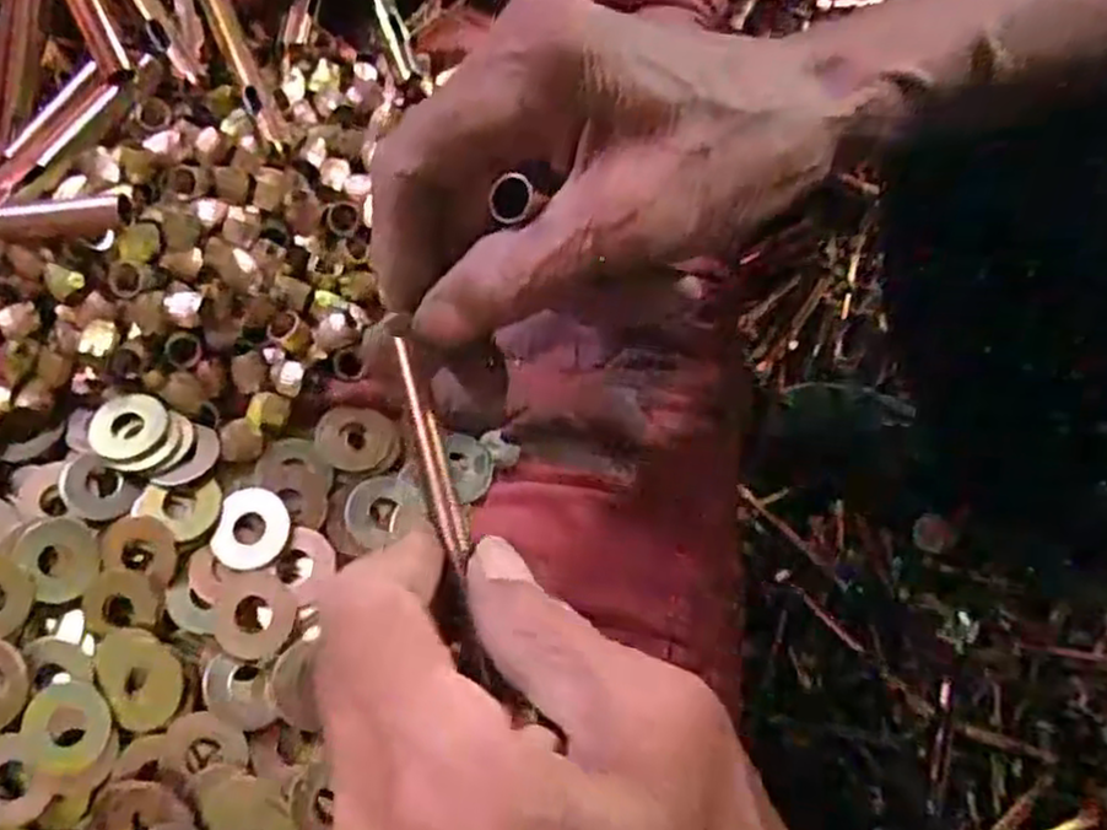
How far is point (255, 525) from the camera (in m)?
0.268
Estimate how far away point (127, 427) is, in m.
0.280
